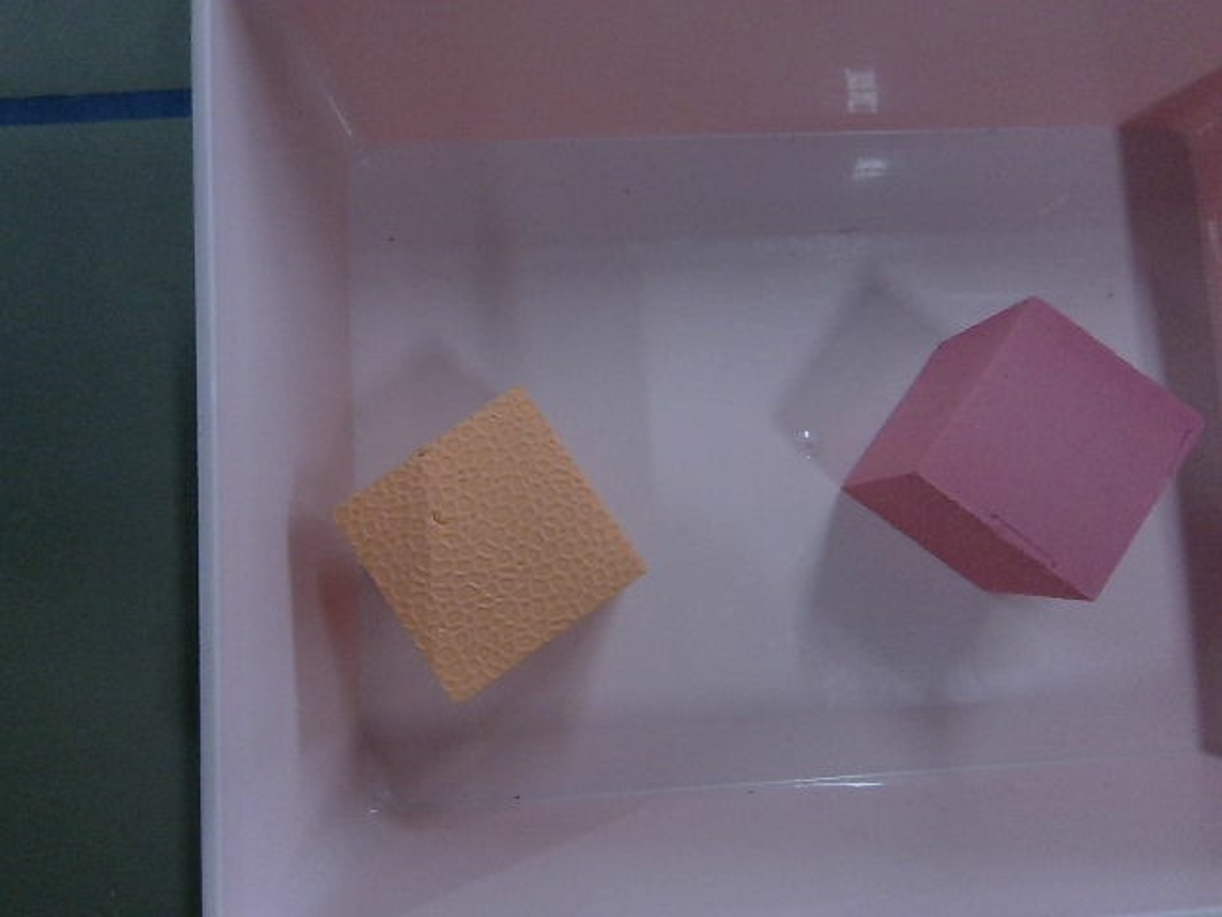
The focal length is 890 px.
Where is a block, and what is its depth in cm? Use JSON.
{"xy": [1028, 449], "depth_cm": 24.5}
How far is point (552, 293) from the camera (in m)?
0.30
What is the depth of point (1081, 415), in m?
0.25
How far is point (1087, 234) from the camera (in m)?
0.32
